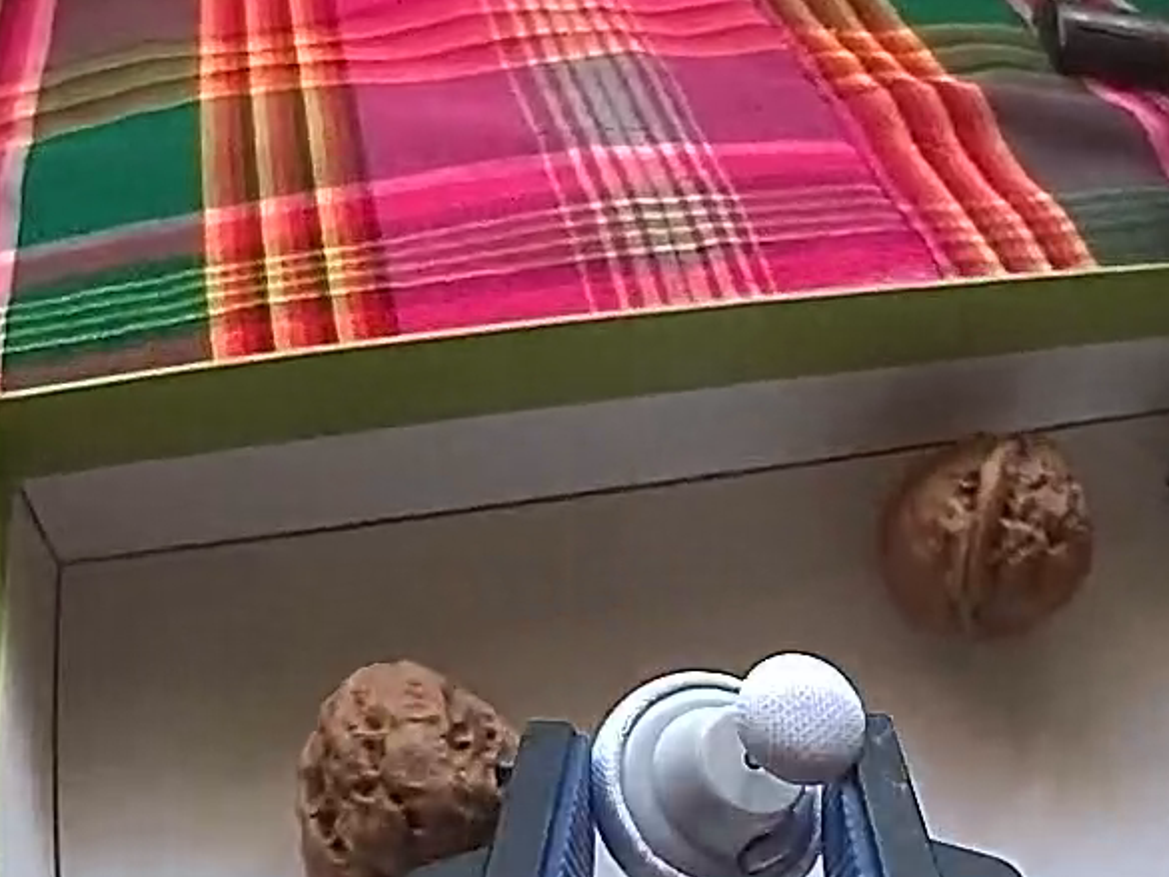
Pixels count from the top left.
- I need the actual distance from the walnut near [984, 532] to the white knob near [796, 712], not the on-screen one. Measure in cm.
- 5.5 cm
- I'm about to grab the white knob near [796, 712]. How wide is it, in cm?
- 1.1 cm
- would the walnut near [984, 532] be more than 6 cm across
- No
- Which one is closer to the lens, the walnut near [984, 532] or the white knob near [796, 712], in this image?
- The white knob
